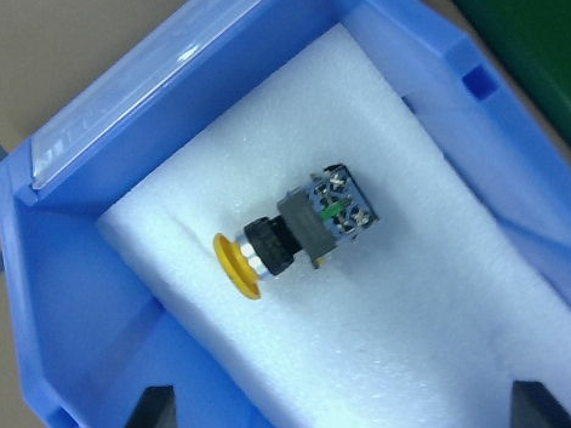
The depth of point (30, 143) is 28cm.
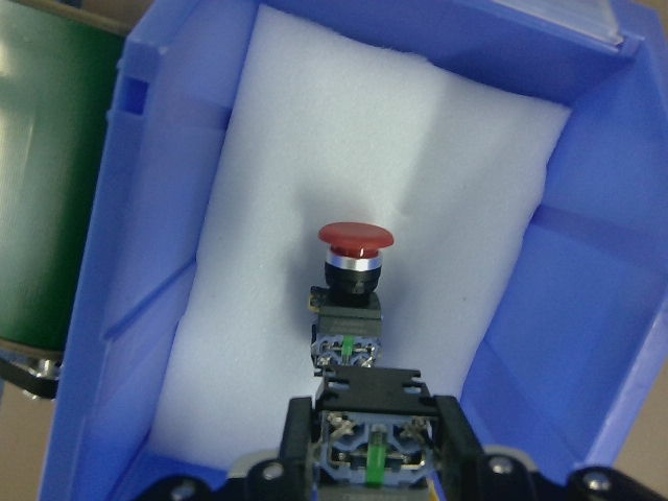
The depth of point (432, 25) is 23cm.
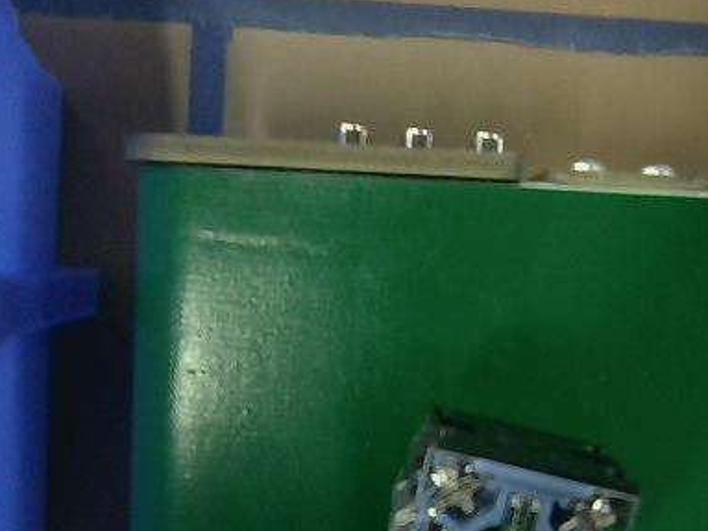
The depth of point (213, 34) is 25cm.
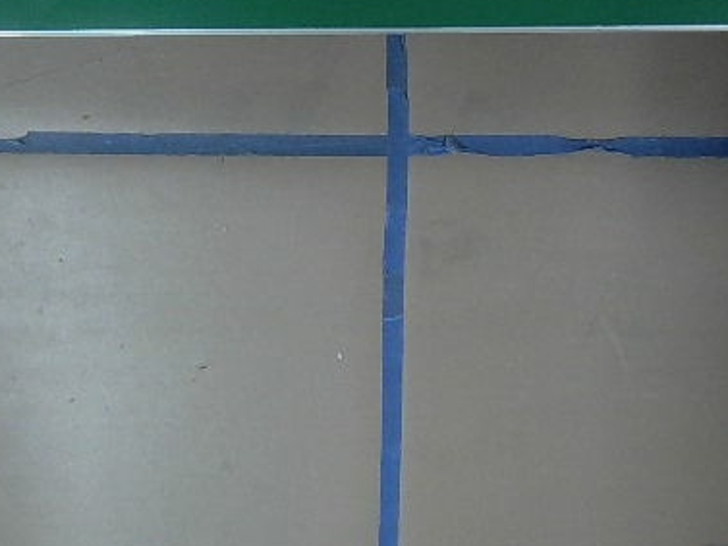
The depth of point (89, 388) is 44cm.
